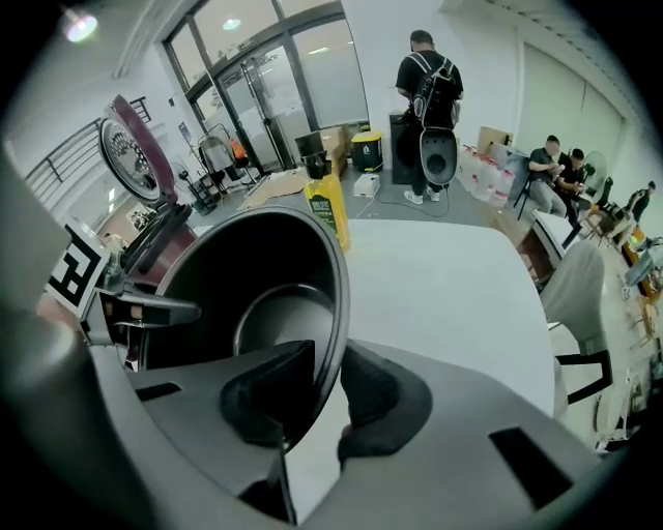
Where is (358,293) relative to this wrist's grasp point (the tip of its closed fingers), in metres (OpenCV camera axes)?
(0.055, -0.002, 0.138)

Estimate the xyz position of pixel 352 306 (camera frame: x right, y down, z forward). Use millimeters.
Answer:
(37, 69, 233)

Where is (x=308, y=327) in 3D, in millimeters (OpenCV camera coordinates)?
(-22, 70, 159)

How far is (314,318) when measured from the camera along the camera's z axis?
6.29 inches

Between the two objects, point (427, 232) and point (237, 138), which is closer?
point (427, 232)

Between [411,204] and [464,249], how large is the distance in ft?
5.029

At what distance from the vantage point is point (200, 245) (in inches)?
6.04

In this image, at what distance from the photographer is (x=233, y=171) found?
118.84 inches

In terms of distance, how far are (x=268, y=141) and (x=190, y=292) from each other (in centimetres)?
352.3

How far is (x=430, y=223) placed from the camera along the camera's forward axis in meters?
0.300

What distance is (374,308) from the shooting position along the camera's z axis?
0.222 metres

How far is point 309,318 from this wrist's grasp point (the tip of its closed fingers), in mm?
58

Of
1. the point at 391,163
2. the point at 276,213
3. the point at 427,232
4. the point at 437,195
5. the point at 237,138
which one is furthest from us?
the point at 237,138

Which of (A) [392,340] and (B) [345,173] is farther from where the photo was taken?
(B) [345,173]

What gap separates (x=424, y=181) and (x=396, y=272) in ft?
5.065

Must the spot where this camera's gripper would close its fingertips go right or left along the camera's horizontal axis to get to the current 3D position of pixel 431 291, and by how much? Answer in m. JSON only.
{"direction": "right", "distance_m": 0.166}

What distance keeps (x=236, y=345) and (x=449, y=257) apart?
1.187 feet

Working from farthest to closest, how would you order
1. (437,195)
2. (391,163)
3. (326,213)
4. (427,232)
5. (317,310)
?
1. (391,163)
2. (437,195)
3. (427,232)
4. (326,213)
5. (317,310)

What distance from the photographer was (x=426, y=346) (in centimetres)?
17.2

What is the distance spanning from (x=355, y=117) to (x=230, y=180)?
315.4cm

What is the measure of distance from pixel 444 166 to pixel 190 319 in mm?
1645

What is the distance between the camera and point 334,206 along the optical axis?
0.223 meters

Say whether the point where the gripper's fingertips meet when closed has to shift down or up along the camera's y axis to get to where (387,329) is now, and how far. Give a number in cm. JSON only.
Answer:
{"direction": "down", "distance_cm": 4.1}

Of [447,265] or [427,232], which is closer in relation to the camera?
[447,265]

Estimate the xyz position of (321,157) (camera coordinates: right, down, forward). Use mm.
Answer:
(-9, -134, 180)

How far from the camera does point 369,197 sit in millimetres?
1737

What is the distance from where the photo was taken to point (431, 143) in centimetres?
91.4
